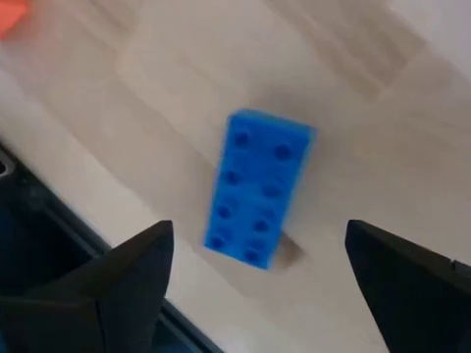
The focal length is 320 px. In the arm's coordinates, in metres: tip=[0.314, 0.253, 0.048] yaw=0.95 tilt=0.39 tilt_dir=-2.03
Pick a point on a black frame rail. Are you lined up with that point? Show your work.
Black frame rail: pixel (45, 202)
Going straight down, the gripper lands at: (274, 206)
Error right in the picture ≈ -0.155 m
Error up in the picture ≈ -0.038 m
Picture right, in the arm's axes = (cos(yaw), sin(yaw)) = (cos(0.95), sin(0.95)) = (0.582, 0.813)
Picture up, in the arm's axes = (-sin(yaw), cos(yaw)) = (-0.813, 0.582)
Move = error right · picture right + error up · picture up = -0.155 · (0.582, 0.813) + (-0.038) · (-0.813, 0.582) = (-0.059, -0.148) m
New position = tip + move = (0.314, 0.253) + (-0.059, -0.148) = (0.255, 0.105) m
Length of the move = √((-0.059)² + (-0.148)²) = 0.159 m
Lined up (within 0.02 m)? 0.159 ≥ 0.02, so no
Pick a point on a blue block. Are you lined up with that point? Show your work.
Blue block: pixel (256, 188)
Going straight down, the gripper lands at: (274, 206)
Error right in the picture ≈ -0.008 m
Error up in the picture ≈ 0.006 m
Picture right, in the arm's axes = (cos(yaw), sin(yaw)) = (cos(0.95), sin(0.95)) = (0.582, 0.813)
Picture up, in the arm's axes = (-sin(yaw), cos(yaw)) = (-0.813, 0.582)
Move = error right · picture right + error up · picture up = -0.008 · (0.582, 0.813) + 0.006 · (-0.813, 0.582) = (-0.010, -0.003) m
New position = tip + move = (0.314, 0.253) + (-0.010, -0.003) = (0.304, 0.250) m
Length of the move = √((-0.010)² + (-0.003)²) = 0.010 m
Lined up (within 0.02 m)? 0.010 < 0.02, so yes
